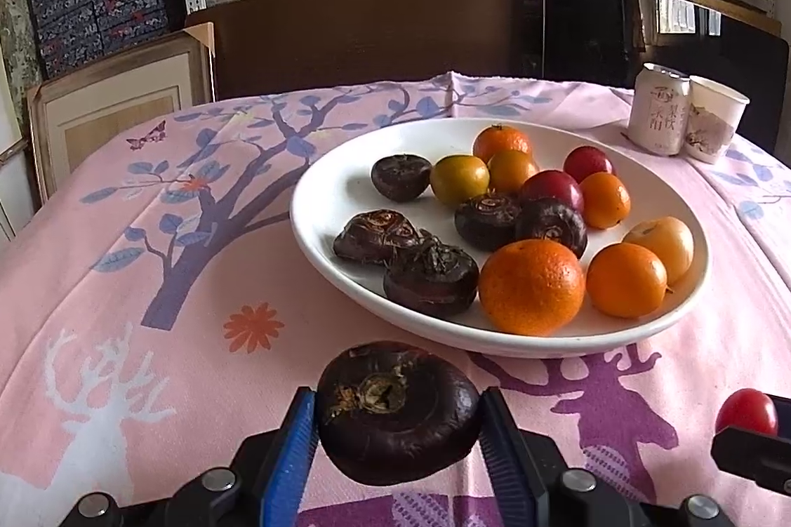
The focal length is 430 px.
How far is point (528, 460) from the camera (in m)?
0.084
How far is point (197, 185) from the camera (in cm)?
34.5
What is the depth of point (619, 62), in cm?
92.6
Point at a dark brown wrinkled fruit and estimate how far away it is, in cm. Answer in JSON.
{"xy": [396, 411], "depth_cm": 10.9}
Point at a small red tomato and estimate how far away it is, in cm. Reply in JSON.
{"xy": [747, 408], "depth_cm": 12.0}
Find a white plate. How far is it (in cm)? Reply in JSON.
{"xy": [334, 189], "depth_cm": 28.2}
